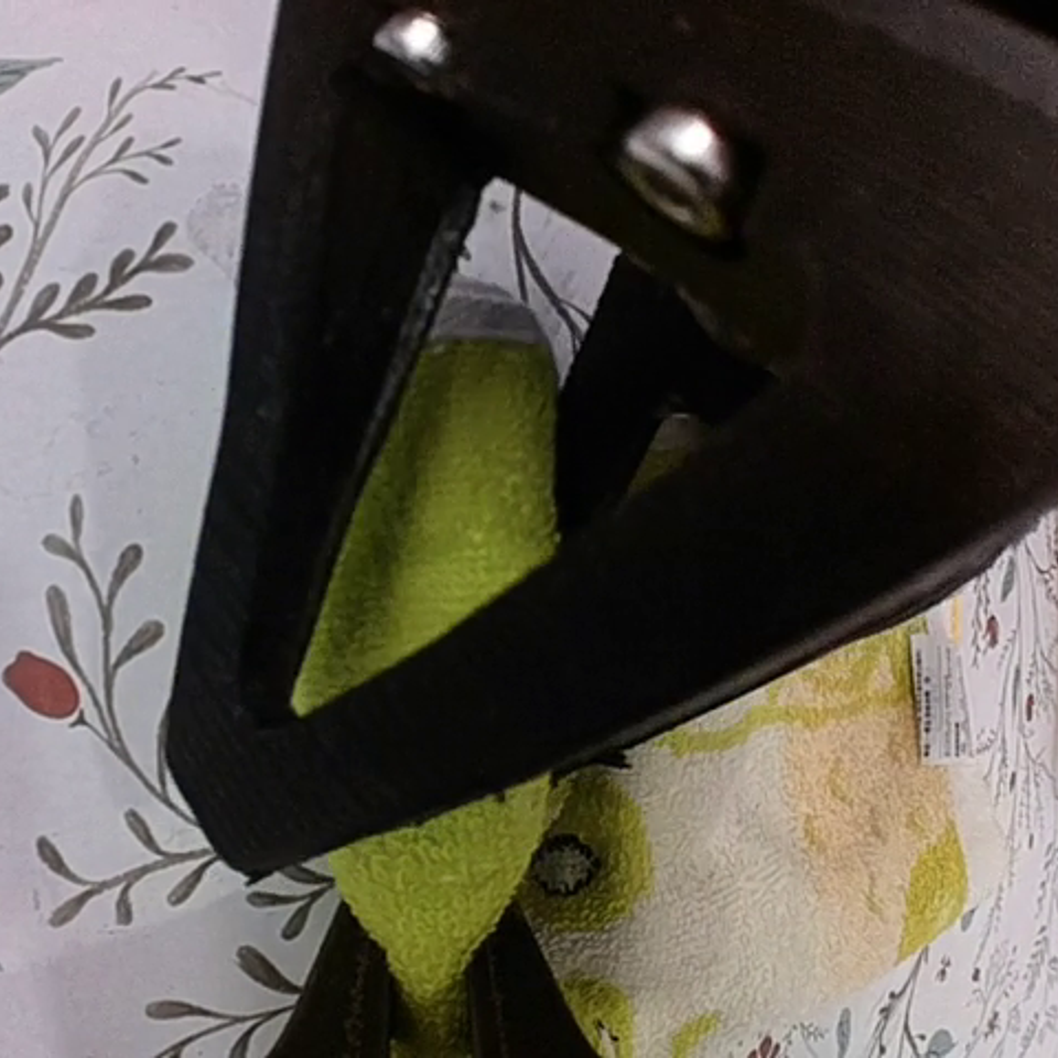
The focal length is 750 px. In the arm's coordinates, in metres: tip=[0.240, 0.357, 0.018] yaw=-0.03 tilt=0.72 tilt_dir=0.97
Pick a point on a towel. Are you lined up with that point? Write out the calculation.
Towel: at (713, 887)
Spot straight below the gripper: (394, 883)
Error right in the picture ~ 0.053 m
Error up in the picture ~ -0.007 m
Picture right, in the arm's axes = (cos(yaw), sin(yaw)) = (cos(-0.03), sin(-0.03)) = (1.000, -0.030)
Picture up, in the arm's axes = (-sin(yaw), cos(yaw)) = (0.030, 1.000)
Move = error right * picture right + error up * picture up = 0.053 * (1.000, -0.030) + (-0.007) * (0.030, 1.000) = (0.053, -0.009) m
Goal = tip + move = (0.240, 0.357) + (0.053, -0.009) = (0.293, 0.348) m
Length of the move = sqrt(0.053**2 + (-0.009)**2) = 0.054 m
Lined up (within 0.02 m)? 0.054 >= 0.02, so no
